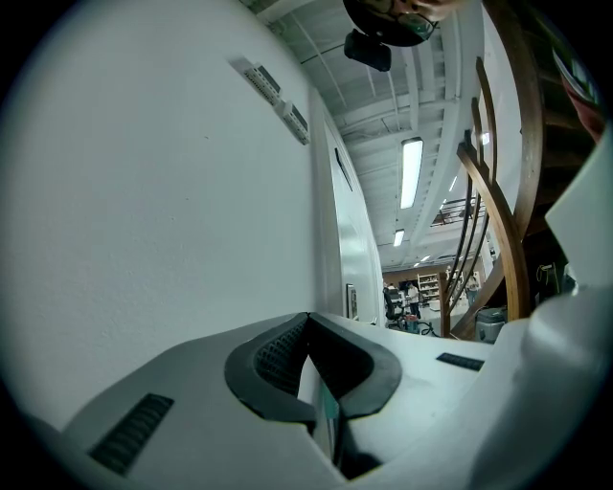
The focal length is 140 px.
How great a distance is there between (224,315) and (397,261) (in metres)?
5.955

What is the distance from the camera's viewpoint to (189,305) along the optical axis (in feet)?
0.246

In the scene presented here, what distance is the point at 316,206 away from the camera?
30.0 centimetres

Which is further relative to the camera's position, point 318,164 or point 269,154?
point 318,164

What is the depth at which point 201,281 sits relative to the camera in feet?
0.284

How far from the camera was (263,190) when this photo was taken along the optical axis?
0.534 feet

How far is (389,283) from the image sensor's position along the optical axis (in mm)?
5093

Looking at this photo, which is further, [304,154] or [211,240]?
[304,154]

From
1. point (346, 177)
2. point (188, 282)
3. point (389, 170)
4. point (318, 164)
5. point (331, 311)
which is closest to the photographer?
point (188, 282)

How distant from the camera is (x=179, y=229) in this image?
0.257 feet

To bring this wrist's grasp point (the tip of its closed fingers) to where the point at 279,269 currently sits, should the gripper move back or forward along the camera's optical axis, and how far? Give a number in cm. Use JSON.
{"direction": "forward", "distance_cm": 5.5}

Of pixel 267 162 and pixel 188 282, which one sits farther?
pixel 267 162

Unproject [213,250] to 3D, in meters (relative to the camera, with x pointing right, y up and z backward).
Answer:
(-0.072, -0.005, -0.099)

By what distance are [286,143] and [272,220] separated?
0.171 metres

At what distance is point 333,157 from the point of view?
608mm

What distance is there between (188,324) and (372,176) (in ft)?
7.576

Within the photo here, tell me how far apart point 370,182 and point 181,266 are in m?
2.376

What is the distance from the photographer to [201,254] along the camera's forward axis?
90mm

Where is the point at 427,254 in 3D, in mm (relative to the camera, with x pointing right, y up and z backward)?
(4513, -375, -4500)

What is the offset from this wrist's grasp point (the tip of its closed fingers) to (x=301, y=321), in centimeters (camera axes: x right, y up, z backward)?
(-1.2, -0.1, 1.6)

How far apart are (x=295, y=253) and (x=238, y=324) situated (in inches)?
4.66

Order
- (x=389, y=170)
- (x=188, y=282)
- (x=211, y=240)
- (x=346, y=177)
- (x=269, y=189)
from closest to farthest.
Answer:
(x=188, y=282), (x=211, y=240), (x=269, y=189), (x=346, y=177), (x=389, y=170)

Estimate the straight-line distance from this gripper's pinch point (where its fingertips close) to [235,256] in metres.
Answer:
0.082

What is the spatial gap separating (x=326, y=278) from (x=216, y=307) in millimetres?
205

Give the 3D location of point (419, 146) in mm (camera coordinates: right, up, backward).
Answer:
(1030, 900, -983)

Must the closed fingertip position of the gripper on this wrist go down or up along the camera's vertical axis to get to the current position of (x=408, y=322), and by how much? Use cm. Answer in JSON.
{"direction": "down", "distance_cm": 196.9}

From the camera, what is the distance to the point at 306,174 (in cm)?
28.1
